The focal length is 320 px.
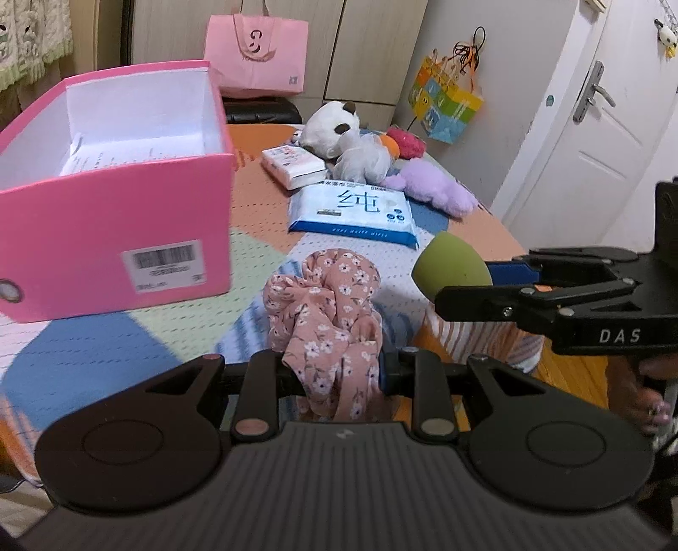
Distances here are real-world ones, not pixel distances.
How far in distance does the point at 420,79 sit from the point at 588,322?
107.4 centimetres

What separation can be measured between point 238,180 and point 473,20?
101.4cm

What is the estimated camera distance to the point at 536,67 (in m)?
0.614

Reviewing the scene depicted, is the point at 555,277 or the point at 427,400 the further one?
the point at 555,277

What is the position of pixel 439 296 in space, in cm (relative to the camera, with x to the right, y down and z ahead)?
(5.0, 1.8, 15.8)

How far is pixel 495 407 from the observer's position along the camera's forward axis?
0.061 m

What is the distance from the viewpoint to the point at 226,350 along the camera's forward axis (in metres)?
0.182

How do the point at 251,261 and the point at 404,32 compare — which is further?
the point at 404,32

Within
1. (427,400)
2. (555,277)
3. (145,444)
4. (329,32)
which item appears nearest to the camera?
(145,444)

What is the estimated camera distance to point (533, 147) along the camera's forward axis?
0.737m

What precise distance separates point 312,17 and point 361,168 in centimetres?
87.0

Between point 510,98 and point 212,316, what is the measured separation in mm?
921

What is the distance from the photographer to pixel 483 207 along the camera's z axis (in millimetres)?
410

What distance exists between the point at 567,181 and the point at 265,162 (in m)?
1.028

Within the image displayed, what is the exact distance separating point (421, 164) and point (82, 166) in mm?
422

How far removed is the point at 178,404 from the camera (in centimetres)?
6.2

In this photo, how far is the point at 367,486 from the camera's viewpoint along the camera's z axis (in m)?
0.042

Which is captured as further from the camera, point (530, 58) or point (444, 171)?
point (530, 58)

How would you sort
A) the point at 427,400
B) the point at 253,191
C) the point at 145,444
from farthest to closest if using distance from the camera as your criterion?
the point at 253,191 > the point at 427,400 > the point at 145,444

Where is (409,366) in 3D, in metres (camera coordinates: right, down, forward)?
(0.024, 0.037, 0.106)

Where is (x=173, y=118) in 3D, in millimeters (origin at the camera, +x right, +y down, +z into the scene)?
(-218, -185, 338)

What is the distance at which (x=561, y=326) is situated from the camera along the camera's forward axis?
105 millimetres

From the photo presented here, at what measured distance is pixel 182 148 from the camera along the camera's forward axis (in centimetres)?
34.0
